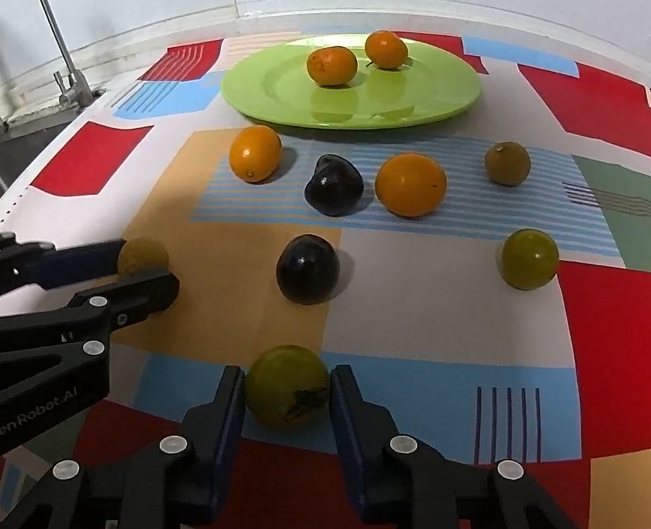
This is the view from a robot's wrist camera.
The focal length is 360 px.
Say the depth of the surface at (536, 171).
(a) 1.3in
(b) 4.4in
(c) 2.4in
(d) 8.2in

d

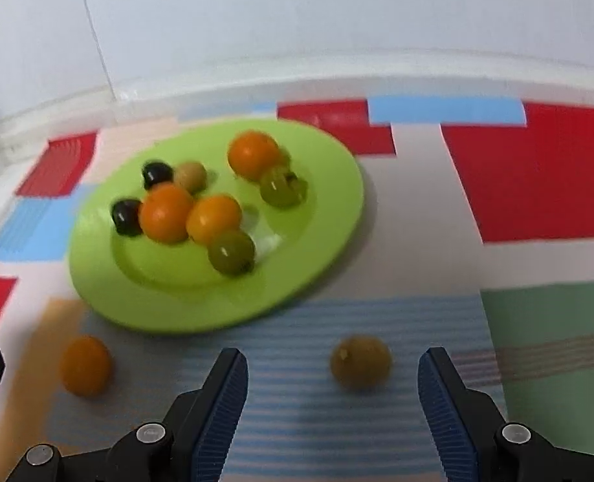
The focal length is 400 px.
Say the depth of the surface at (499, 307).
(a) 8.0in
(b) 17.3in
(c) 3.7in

a

